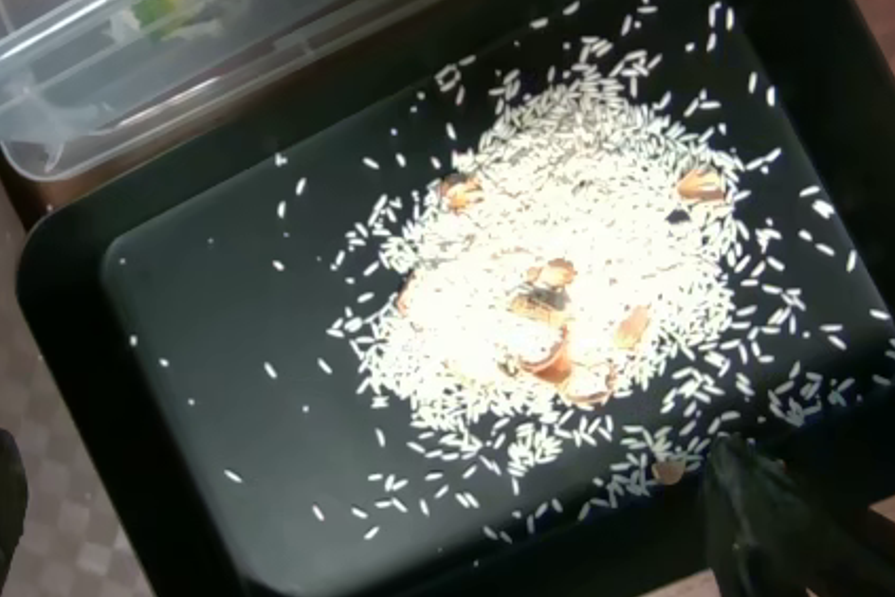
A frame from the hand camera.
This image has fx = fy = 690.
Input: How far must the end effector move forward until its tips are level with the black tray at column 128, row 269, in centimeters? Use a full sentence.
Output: The black tray at column 128, row 269 lies ahead of the gripper tips, along the gripper axis, by 16.2 centimeters.
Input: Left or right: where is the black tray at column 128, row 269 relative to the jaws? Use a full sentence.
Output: For alignment with the black tray at column 128, row 269, the direction of travel is left.
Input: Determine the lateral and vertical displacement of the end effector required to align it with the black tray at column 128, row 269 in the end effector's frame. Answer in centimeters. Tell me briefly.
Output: Move 8.7 centimeters to the left and 4.7 centimeters down.
